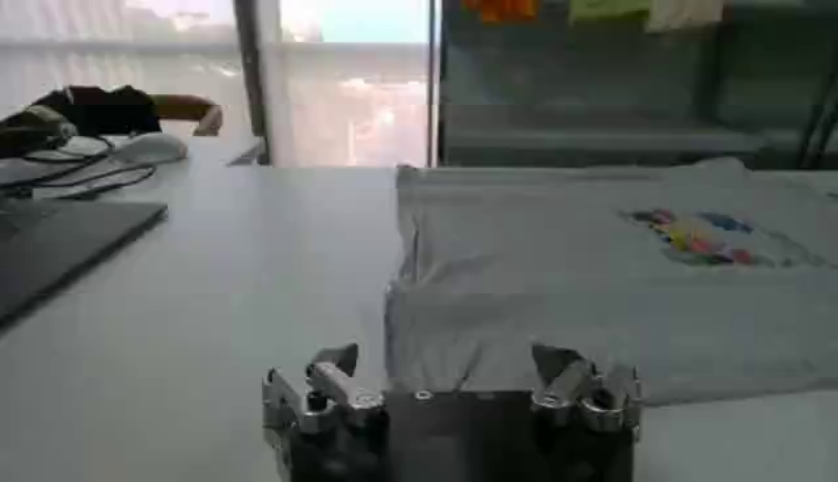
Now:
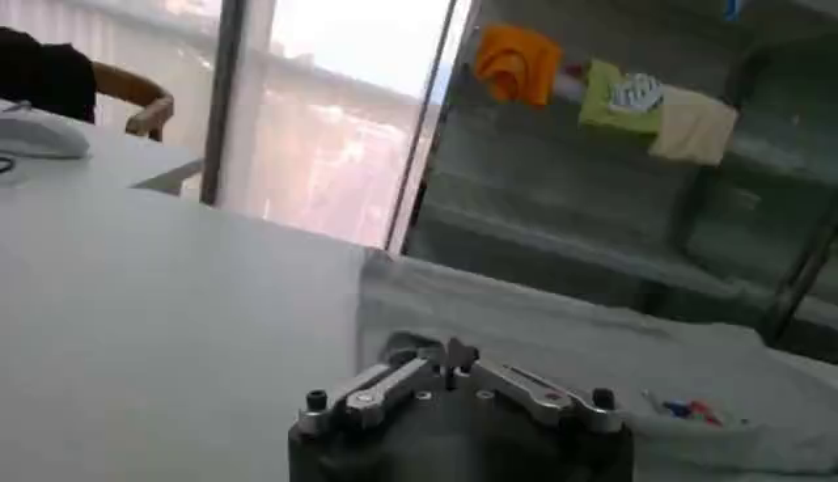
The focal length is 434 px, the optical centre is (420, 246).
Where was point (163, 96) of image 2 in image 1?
[211, 106]
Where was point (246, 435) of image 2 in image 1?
[346, 258]
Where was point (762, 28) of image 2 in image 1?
out of view
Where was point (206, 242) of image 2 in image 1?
[288, 185]
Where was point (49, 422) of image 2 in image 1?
[247, 264]
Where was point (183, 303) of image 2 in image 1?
[288, 215]
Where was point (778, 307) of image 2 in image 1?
[808, 146]
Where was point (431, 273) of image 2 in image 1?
[450, 172]
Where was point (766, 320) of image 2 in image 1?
[797, 161]
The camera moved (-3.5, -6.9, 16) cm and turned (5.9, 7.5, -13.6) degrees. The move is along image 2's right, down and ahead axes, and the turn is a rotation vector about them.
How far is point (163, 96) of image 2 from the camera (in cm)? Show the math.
Match in image 1: (211, 106)
Lens distortion: small
With the camera's turn undone = (211, 106) rotated by (-5.9, -7.5, 13.6) degrees = (181, 93)
Parallax in x = 181 − 163 = 18 px
Pixels from centre = 181 − 420 = -239 px
Depth = (focal length × move right − pixels from centre × move ahead) ÷ parallax = (434 × (-3.5) − (-239) × 16) ÷ 18 = (-1519 − (-3824)) ÷ 18 = 2305 ÷ 18 = 128.1 cm
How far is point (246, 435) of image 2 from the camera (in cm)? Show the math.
Match in image 1: (346, 258)
Lens distortion: small
With the camera's turn undone = (346, 258) rotated by (-5.9, -7.5, 13.6) degrees = (279, 278)
Parallax in y = 278 − 435 = -157 px
Pixels from centre = 278 − 246 = 32 px
Depth = (focal length × move down − pixels from centre × move ahead) ÷ parallax = (434 × (-6.9) − 32 × 16) ÷ (-157) = (-2994.6 − 512) ÷ (-157) = -3506.6 ÷ (-157) = 22.3 cm
